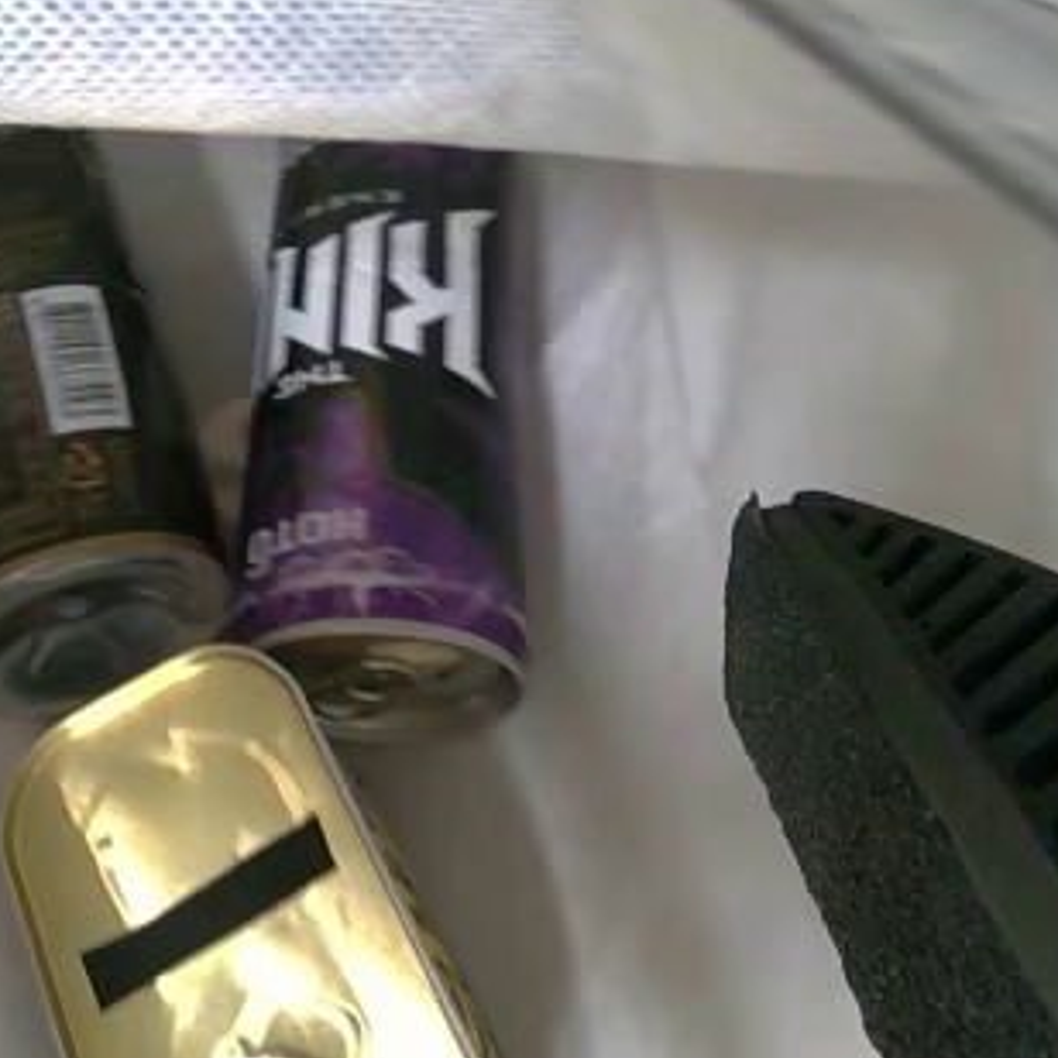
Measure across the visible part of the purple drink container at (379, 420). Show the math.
True size ~ 4.8 cm
Edge pixels: (249, 443), (506, 443)
Size in pixels = 506 - 249 = 257 px
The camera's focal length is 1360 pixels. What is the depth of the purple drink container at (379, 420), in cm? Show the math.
Distance from the camera = focal length * true size / size in pixels = 1360 * 4.8 / 257 = 25.4 cm
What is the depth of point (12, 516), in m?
0.232
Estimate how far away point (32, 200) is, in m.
0.266
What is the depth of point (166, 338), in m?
0.301
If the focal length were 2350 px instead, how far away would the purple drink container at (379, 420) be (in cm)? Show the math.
Distance from the camera = focal length * true size / size in pixels = 2350 * 4.8 / 257 = 43.9 cm
